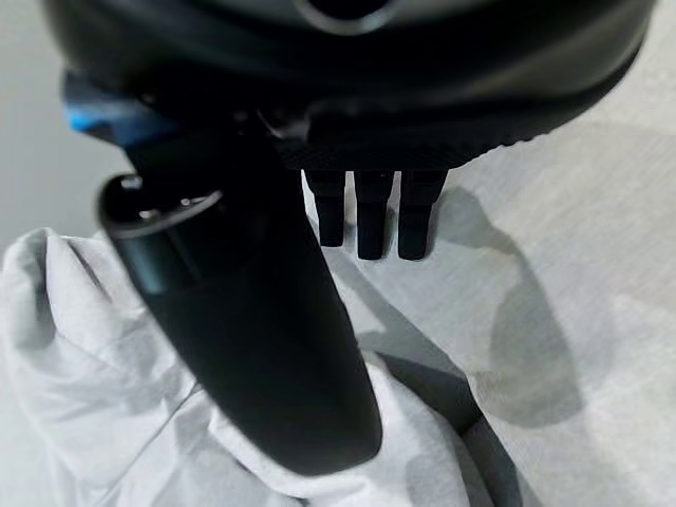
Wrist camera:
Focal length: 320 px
Q: What is the depth value of pixel [100, 206]?
A: approx. 55 mm
Q: Which is nearer to the camera, would you say: pixel [175, 409] or pixel [299, 429]?
A: pixel [299, 429]
Q: What is the Euclidean distance between pixel [175, 409] and pixel [100, 206]?
A: approx. 250 mm
Q: Is pixel [190, 280] in front of pixel [519, 411], as seen from the camera? True or false?
A: true
Q: Is pixel [574, 267] less than 200 mm from the camera? True or false?
A: true
Q: Can you tell how far pixel [584, 361] is from the camera?
A: approx. 142 mm
